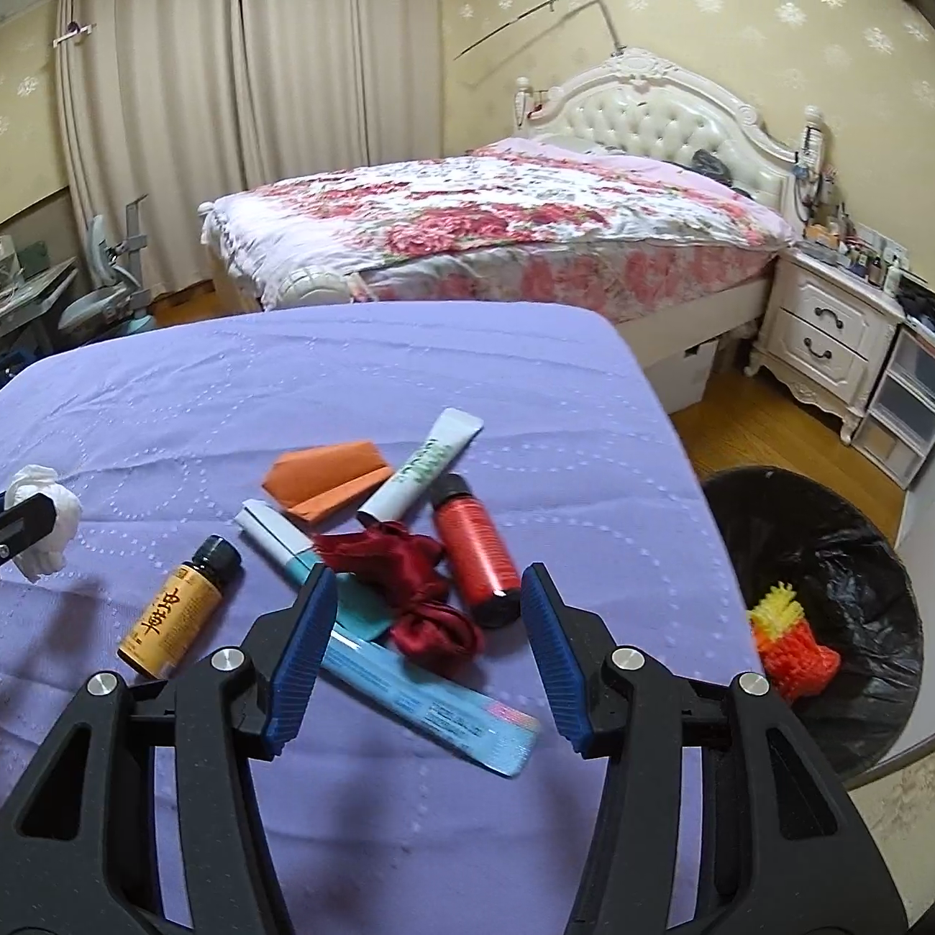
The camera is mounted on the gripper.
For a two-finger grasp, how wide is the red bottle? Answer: 2.2 centimetres
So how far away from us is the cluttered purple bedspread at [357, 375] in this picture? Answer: 30.0 centimetres
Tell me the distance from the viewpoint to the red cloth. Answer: 14.7 centimetres
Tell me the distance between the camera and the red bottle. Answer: 16.3 centimetres
